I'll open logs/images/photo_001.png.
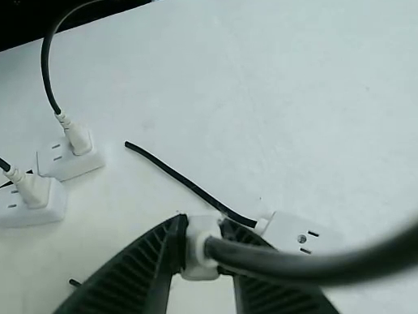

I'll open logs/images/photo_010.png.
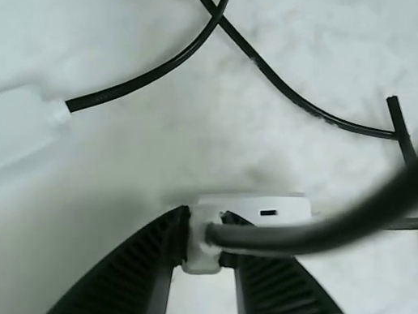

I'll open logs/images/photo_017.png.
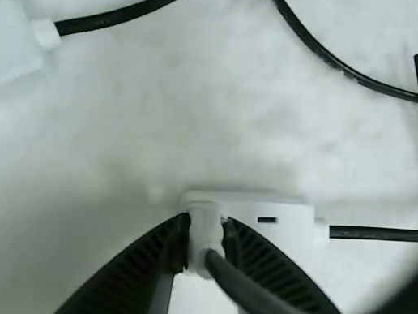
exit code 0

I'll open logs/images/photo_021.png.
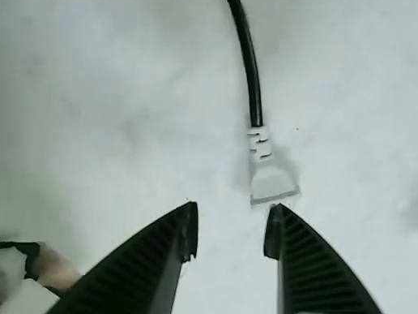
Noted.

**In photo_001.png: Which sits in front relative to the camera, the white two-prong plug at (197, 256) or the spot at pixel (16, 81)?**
The white two-prong plug at (197, 256)

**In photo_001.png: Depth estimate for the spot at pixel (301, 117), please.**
28.7 centimetres

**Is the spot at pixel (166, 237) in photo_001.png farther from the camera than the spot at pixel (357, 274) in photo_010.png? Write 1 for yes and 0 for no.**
0

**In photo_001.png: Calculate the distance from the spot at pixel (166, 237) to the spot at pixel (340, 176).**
17.6 centimetres

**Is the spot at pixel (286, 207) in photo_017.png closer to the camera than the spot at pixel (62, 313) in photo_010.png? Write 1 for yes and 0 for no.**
0

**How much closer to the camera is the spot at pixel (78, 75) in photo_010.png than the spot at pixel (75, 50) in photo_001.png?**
21.4 centimetres

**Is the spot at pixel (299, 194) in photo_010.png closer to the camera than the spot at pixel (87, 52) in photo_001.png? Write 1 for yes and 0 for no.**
1

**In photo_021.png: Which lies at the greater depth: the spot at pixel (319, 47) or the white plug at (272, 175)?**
The white plug at (272, 175)

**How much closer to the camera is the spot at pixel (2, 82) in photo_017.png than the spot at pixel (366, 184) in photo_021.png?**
3.6 centimetres

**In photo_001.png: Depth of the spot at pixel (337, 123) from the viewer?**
27.9 centimetres

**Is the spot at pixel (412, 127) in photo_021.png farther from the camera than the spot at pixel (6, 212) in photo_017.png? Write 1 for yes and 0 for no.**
1

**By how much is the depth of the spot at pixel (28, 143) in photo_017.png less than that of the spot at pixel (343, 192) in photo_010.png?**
2.5 centimetres

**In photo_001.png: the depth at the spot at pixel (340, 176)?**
25.7 centimetres

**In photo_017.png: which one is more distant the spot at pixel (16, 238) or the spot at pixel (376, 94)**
The spot at pixel (376, 94)

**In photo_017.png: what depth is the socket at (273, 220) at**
14.3 centimetres

